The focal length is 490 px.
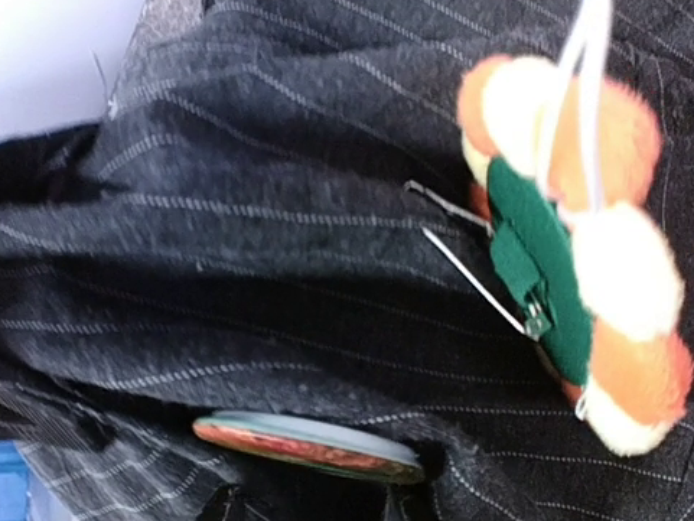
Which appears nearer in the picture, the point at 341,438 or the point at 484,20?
the point at 341,438

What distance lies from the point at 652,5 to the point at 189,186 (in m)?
0.122

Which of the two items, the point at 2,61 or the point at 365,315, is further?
the point at 2,61

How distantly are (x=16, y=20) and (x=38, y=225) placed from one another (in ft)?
2.050

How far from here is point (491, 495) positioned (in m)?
0.087

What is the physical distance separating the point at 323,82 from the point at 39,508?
0.821 m

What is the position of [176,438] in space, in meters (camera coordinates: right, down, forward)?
(-0.032, 0.034, 0.086)

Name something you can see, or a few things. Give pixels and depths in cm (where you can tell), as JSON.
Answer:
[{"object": "flat round badge", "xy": [306, 446], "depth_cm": 8.0}, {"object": "thin metal pin", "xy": [482, 287]}]

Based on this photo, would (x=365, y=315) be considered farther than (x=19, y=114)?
No

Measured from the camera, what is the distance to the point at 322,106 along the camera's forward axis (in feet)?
0.310

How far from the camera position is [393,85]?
92 mm

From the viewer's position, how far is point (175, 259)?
0.084 metres

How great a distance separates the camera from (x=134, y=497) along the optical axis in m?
0.102

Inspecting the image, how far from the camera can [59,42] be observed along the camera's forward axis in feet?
1.747

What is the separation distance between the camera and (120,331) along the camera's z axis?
0.264 ft

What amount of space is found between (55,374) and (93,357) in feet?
0.035

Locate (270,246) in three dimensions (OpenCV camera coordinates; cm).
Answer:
(-1.4, -0.3, 8.7)

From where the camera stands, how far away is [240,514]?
8.6 centimetres
